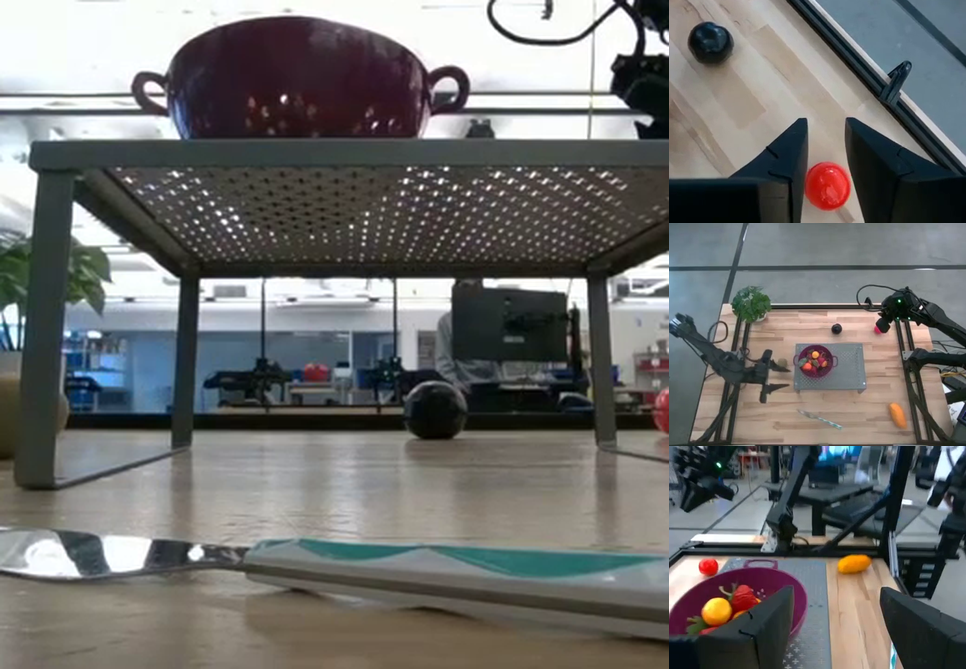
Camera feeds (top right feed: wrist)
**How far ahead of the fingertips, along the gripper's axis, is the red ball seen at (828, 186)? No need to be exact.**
12cm

